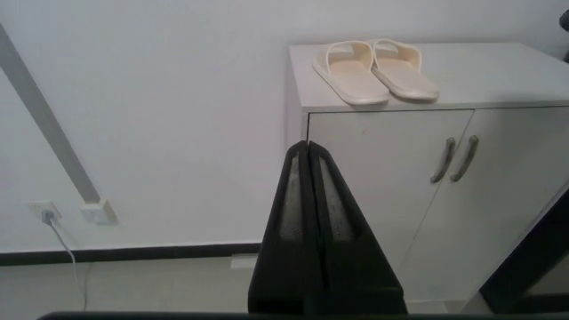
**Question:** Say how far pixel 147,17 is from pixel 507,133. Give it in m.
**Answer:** 0.600

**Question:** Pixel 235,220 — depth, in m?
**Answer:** 0.816

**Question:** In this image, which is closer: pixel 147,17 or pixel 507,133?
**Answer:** pixel 507,133

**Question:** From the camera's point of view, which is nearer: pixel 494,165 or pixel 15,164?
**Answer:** pixel 494,165

